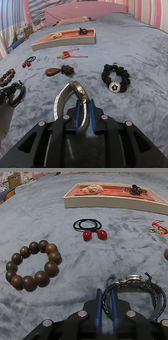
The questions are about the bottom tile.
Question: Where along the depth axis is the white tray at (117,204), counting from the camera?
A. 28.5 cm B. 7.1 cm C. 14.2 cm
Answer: A.

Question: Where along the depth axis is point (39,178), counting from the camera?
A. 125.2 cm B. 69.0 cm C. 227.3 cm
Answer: A.

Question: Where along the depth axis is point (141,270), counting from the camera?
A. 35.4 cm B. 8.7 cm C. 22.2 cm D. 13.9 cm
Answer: D.

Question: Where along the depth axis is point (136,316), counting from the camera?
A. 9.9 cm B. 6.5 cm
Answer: B.

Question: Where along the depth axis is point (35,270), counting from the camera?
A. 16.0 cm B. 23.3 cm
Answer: A.

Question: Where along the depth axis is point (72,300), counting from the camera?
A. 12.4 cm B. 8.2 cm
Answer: A.

